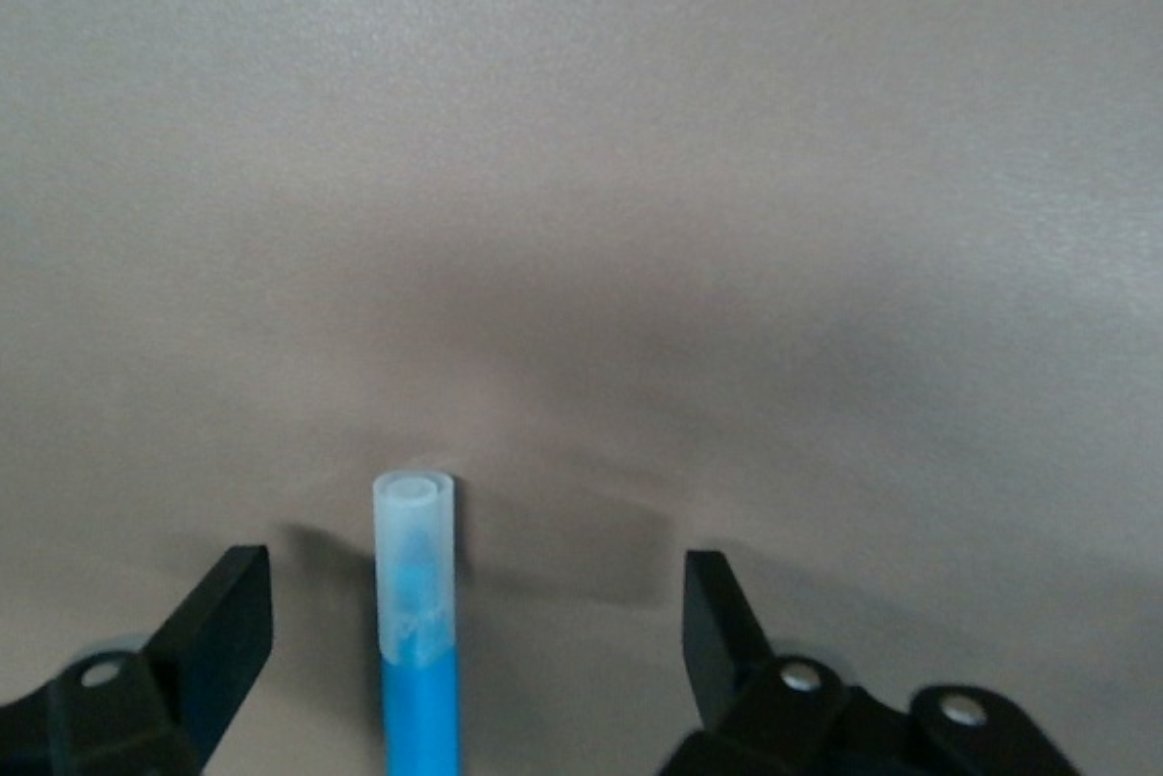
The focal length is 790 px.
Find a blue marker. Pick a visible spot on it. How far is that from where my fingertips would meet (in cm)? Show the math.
Where the fingertips would meet: at (485, 576), depth: about 16.4 cm
Blue marker: at (413, 501), depth: about 15.2 cm
Ahead = object depth - fingertip depth = 15.2 - 16.4 = -1.2 cm
Right of the fingertips: about -1.3 cm
Down from the fingertips: about -1.9 cm
Straight-line distance = sqrt(ahead^2 + right^2 + down^2) = sqrt((-1.2)^2 + (-1.3)^2 + (-1.9)^2) = 2.6 cm
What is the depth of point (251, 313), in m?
0.152
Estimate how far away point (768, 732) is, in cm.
9.6
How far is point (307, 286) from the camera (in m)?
0.151
